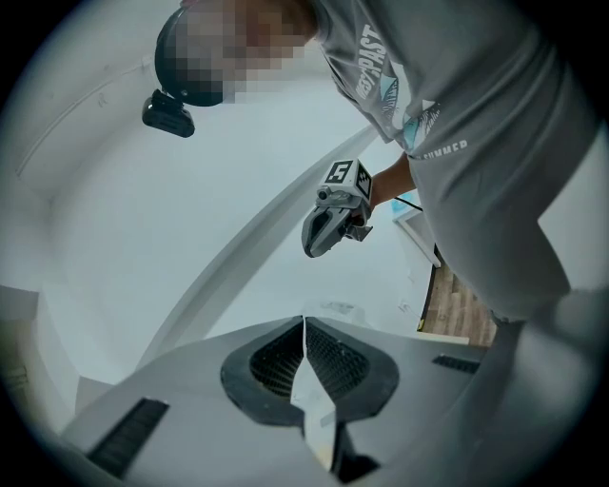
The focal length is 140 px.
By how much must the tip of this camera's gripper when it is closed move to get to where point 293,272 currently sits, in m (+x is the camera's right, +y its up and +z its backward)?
(-0.064, -0.087, -0.580)

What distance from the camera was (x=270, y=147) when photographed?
609 millimetres

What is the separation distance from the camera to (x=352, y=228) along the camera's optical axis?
28.7 cm

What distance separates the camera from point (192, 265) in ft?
1.344

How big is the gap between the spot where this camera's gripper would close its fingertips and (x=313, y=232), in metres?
0.165

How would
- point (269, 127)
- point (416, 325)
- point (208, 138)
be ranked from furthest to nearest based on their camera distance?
point (416, 325), point (269, 127), point (208, 138)

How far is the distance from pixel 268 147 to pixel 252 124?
21.1 centimetres

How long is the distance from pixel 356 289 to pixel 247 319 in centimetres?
58.7

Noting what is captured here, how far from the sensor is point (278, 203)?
0.694 m

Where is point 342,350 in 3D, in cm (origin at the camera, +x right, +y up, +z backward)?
(1.9, -5.6, -6.4)

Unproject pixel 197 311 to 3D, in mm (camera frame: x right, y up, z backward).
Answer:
(-482, -304, -520)

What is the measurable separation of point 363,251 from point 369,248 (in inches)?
2.12

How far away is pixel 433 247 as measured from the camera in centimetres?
114.6

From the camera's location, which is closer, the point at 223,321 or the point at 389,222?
the point at 223,321

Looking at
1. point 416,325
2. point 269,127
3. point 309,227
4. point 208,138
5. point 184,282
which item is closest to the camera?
point 309,227

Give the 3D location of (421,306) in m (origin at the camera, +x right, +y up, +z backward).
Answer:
(0.951, -0.518, -0.936)

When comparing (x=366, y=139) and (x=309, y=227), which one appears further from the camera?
(x=366, y=139)

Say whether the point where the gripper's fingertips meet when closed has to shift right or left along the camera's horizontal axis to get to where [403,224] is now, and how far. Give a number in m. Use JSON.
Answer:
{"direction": "right", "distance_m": 0.764}

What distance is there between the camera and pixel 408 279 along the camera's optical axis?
931mm

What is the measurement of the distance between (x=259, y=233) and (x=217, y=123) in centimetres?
63.1

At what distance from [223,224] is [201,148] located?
0.393 m

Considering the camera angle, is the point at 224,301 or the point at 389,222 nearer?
the point at 224,301

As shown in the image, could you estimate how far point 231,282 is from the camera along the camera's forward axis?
0.597m

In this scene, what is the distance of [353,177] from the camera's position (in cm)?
23.0

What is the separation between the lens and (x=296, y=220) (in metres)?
0.750

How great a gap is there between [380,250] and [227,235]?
2.868 ft

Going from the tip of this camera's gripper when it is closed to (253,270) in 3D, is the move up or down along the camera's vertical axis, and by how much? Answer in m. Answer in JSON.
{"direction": "down", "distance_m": 0.071}
